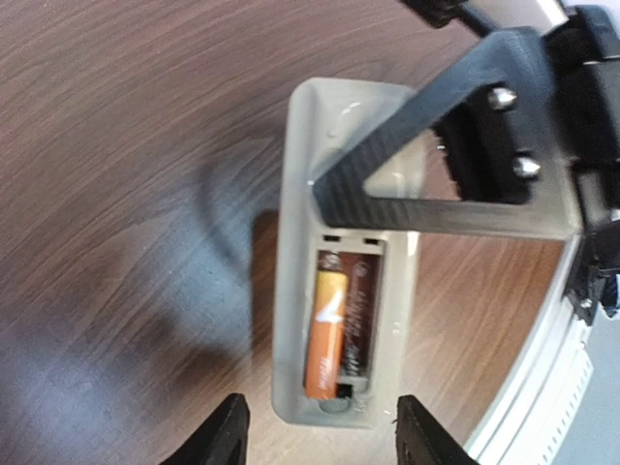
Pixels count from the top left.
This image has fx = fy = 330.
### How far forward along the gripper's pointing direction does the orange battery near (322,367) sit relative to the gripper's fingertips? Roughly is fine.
Roughly 15 millimetres

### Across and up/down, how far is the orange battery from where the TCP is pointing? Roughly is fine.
Right: 0 millimetres, then up: 5 millimetres

